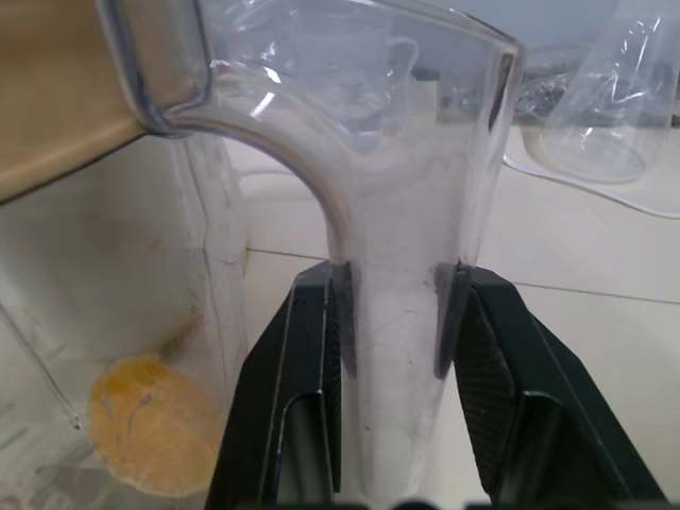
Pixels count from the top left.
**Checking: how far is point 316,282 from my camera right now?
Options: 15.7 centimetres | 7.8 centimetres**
7.8 centimetres

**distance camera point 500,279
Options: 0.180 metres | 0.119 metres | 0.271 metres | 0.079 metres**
0.079 metres

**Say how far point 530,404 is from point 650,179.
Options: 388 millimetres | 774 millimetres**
388 millimetres

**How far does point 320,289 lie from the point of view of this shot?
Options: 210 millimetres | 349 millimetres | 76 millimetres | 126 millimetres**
76 millimetres

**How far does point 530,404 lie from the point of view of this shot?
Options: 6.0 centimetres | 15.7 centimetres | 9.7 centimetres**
6.0 centimetres

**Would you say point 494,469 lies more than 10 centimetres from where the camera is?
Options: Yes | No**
No

